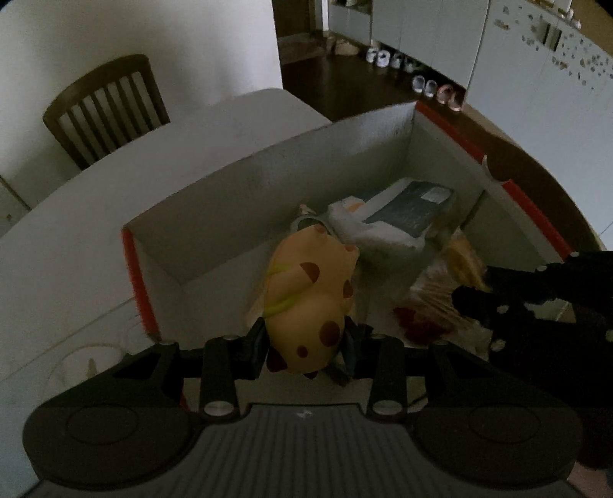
Measured in 3D, the distance from the white cardboard box at (x=238, y=199) to the table at (x=77, y=229) is 12.4 in.
The depth of the table at (x=77, y=229) minus the depth of the white cardboard box at (x=238, y=199) comes out to 4.2 in.
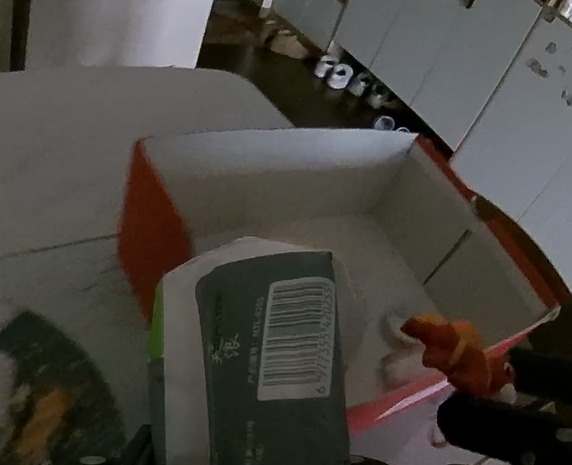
Measured in 3D, the distance from the round mat at (x=68, y=335) to point (x=176, y=173) is 5.4 in.
The depth of point (x=520, y=252) minus the depth of the round mat at (x=68, y=335) comes out to 3.0 in.
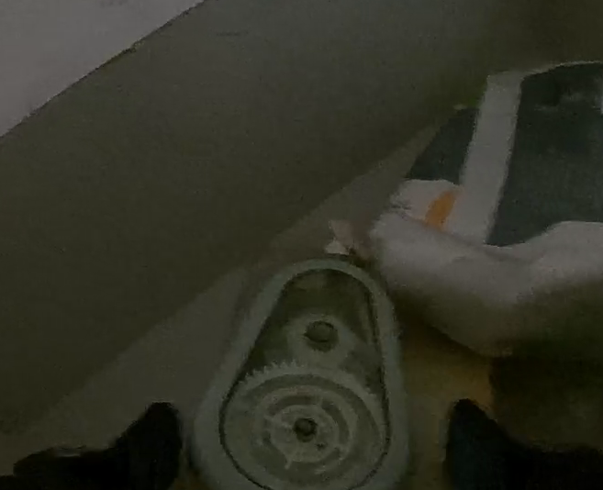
Measured in 3D, the distance from the pale green oval tape dispenser at (x=304, y=422) to point (x=557, y=166) is 3.9 in.
The depth of point (x=239, y=298) minus the depth of the pale green oval tape dispenser at (x=304, y=422) comes out to 4.0 in.
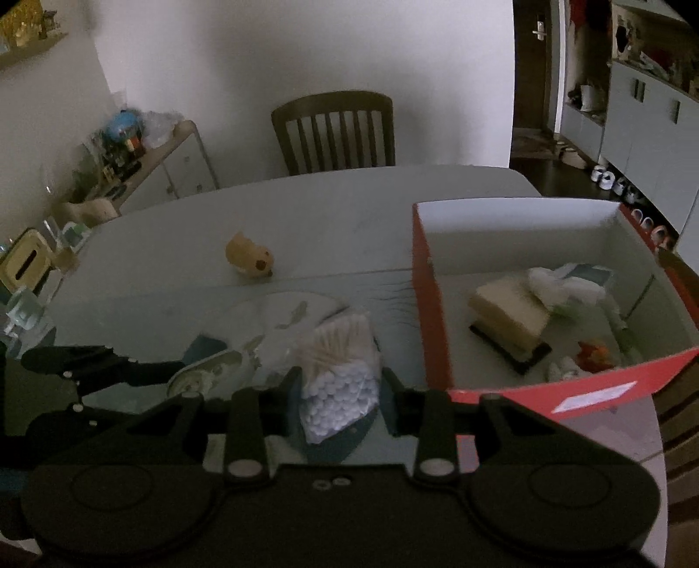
Measured in 3D, the distance from the tan block at (x=511, y=315) to the pale table at (x=328, y=219) is 13.0 in.
The depth of the pale table at (x=328, y=219) minus the depth of the red box at (x=546, y=398) comes out to 12.7 in.
